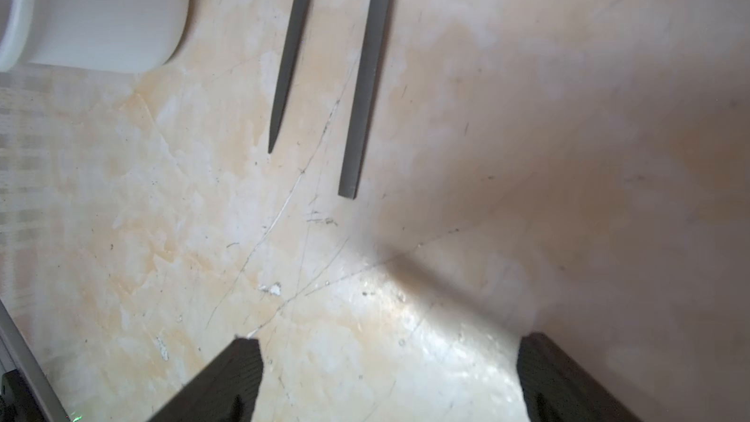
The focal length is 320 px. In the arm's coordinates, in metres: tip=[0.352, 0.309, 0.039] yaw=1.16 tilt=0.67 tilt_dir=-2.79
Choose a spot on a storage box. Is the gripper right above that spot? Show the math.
Storage box: at (100, 0)
Where the gripper would land: (419, 327)
Error right in the image ≈ -0.122 m
Error up in the image ≈ 0.120 m
Image right, in the arm's axes = (cos(yaw), sin(yaw)) = (cos(1.16), sin(1.16)) = (0.399, 0.917)
Image up, in the arm's axes = (-sin(yaw), cos(yaw)) = (-0.917, 0.399)
Move = error right × image right + error up × image up = -0.122 × (0.399, 0.917) + 0.120 × (-0.917, 0.399) = (-0.159, -0.064) m
Goal = tip + move = (0.352, 0.309) + (-0.159, -0.064) = (0.193, 0.245) m
Distance to move = √((-0.159)² + (-0.064)²) = 0.171 m
Lined up (within 0.02 m)? 0.171 ≥ 0.02, so no
